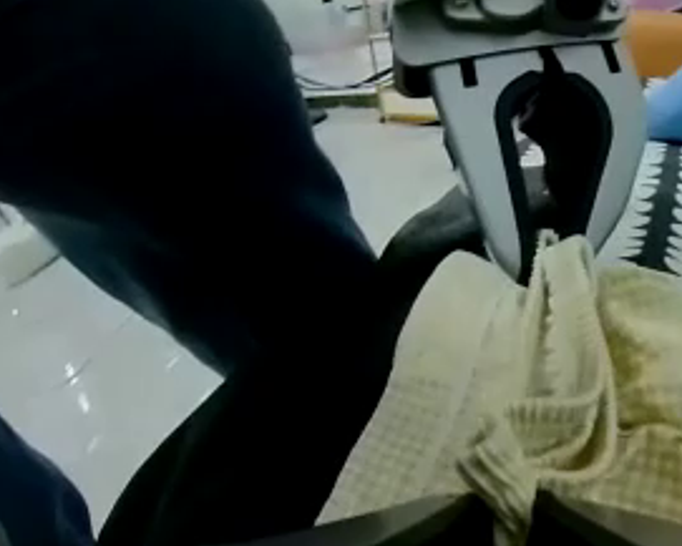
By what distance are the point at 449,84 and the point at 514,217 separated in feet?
0.206

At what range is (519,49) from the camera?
0.139 meters

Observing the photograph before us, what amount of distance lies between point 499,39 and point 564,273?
10.4 centimetres

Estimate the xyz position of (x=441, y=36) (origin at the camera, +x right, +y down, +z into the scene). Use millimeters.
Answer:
(34, -100, 146)

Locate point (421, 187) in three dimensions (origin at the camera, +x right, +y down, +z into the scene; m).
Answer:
(0.274, -0.311, 1.360)

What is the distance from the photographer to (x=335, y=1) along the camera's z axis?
7.023ft

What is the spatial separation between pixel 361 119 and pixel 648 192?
208.3 cm

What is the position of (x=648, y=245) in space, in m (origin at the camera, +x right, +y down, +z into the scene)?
(0.231, -0.028, 0.228)

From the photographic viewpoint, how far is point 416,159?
1.554m

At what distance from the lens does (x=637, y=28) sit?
1.728ft

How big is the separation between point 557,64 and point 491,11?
0.037m

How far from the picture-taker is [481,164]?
5.81 inches

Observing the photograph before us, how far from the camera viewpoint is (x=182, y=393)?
1164mm

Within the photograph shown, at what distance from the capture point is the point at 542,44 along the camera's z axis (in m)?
0.136

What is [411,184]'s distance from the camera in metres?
1.404

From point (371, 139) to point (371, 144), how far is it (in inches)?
2.32

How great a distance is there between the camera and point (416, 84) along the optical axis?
168 mm
